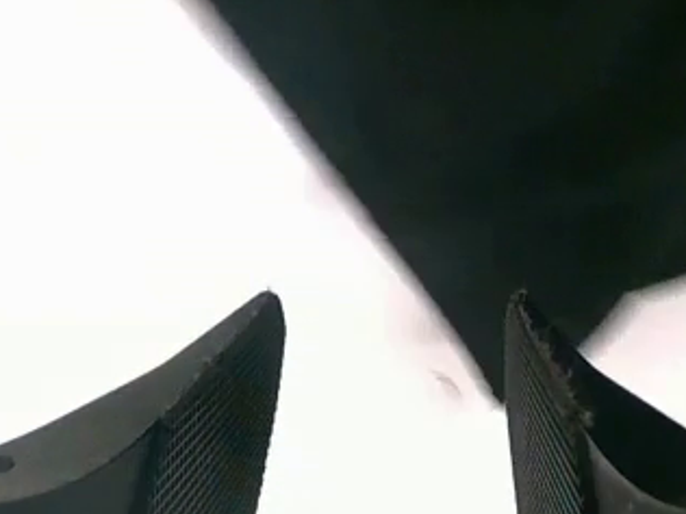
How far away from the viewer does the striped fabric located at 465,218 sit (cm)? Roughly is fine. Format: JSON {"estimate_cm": null}
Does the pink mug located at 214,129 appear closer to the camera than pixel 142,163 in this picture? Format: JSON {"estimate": null}
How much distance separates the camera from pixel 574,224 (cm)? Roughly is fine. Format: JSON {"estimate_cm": 21}
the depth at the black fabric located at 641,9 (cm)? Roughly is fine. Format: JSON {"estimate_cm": 17}
